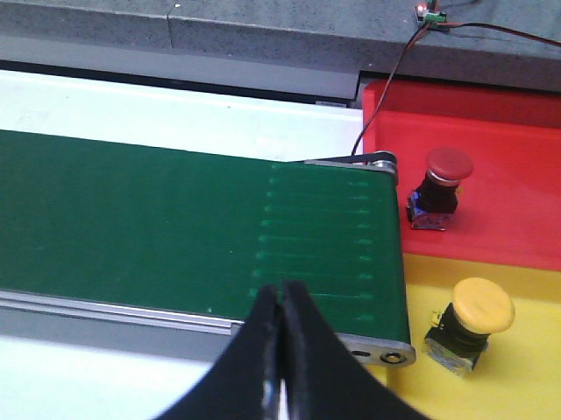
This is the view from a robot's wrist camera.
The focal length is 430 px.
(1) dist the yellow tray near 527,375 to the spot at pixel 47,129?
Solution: About 51.7 cm.
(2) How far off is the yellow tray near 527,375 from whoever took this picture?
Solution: About 32.0 cm.
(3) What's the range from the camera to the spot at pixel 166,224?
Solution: About 31.6 cm.
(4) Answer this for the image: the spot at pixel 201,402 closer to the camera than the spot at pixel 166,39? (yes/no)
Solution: Yes.
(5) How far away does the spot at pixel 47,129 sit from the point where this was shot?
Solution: About 48.9 cm.
